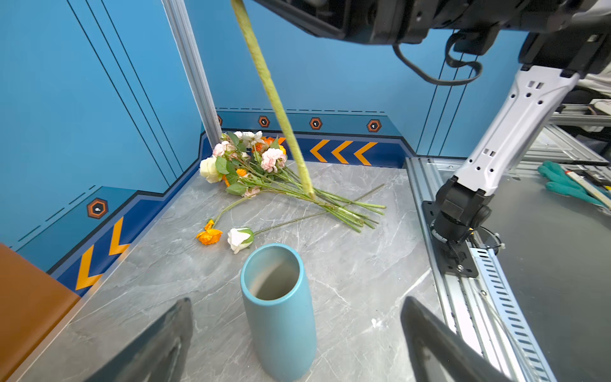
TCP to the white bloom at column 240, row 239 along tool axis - 33.4 cm
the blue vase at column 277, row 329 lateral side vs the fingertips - Left
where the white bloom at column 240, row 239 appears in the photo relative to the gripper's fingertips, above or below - Above
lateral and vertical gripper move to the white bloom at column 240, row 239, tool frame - Left by 12.7 cm, then down by 23.7 cm
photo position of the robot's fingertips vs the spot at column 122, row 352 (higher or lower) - Higher
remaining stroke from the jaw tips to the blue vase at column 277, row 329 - 8.3 cm
